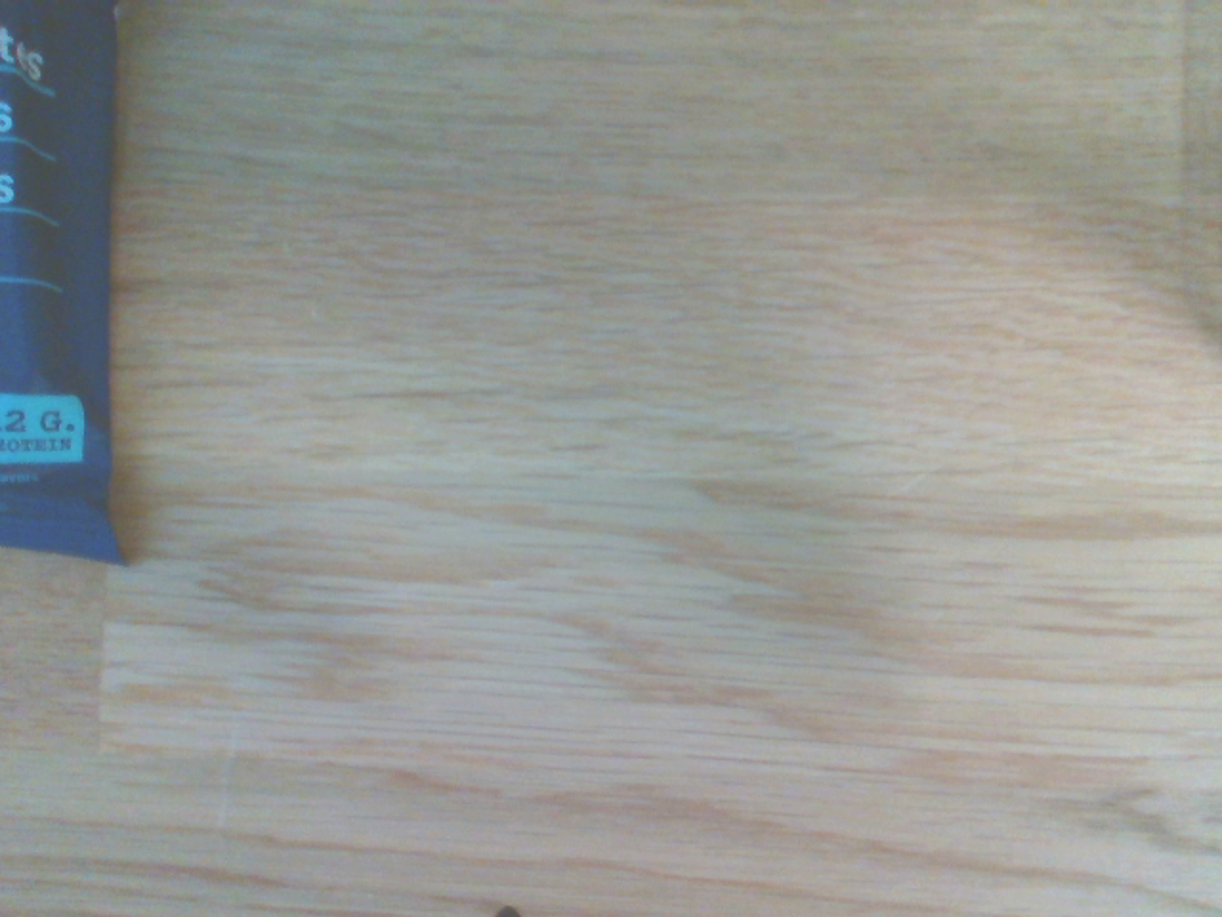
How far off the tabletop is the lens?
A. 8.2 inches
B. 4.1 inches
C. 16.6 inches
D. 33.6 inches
A. 8.2 inches

